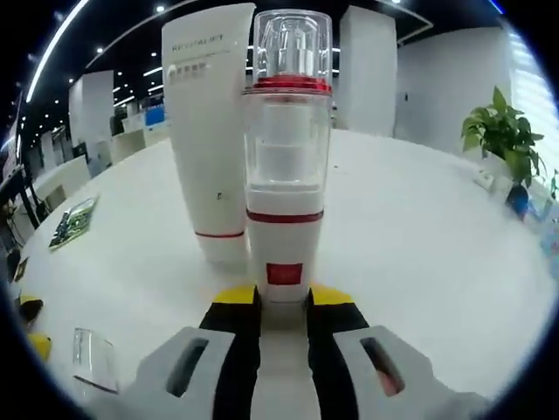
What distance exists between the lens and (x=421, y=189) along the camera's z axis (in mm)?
323

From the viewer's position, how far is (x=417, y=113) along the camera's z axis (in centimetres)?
197.8

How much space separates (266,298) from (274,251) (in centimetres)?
3.7

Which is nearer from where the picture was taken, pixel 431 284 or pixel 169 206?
pixel 431 284

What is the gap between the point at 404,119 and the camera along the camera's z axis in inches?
91.41

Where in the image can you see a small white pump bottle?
[285,224]

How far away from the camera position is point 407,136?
2.330 meters

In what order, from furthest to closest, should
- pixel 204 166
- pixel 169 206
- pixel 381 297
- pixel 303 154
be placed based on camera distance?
1. pixel 169 206
2. pixel 381 297
3. pixel 204 166
4. pixel 303 154

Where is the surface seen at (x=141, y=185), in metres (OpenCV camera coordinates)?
(-0.294, -0.043, 0.304)

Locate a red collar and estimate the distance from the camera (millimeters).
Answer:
[292,83], 53 millimeters

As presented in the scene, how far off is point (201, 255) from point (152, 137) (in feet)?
9.450

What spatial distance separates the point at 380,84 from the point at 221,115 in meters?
2.655

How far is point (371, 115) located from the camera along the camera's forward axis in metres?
2.046

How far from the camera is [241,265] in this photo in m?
0.158

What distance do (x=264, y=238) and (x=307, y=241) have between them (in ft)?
0.058

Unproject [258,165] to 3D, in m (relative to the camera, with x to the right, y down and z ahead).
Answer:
(-0.009, -0.015, 0.066)

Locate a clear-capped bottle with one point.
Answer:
(285,162)

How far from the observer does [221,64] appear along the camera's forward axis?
71 mm

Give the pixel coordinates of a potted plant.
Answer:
[505,139]

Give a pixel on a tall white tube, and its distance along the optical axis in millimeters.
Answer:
(209, 130), 92 millimeters

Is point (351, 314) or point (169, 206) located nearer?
point (351, 314)

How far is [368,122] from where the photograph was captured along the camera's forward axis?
211.0 cm
